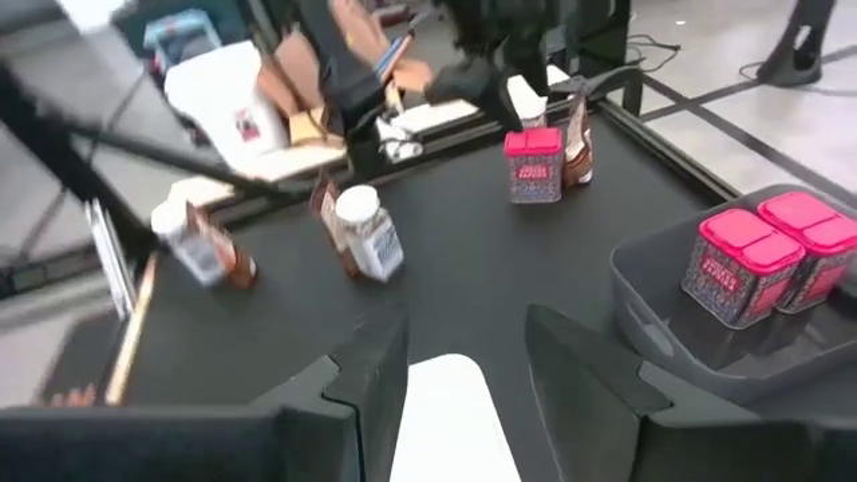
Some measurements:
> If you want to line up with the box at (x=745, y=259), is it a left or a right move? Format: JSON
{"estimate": "right"}
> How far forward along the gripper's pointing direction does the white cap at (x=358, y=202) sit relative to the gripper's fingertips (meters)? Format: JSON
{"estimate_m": 0.349}
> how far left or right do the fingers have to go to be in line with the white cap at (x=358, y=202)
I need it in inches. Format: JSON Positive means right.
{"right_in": -3.5}
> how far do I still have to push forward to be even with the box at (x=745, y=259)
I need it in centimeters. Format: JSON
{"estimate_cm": 21.8}
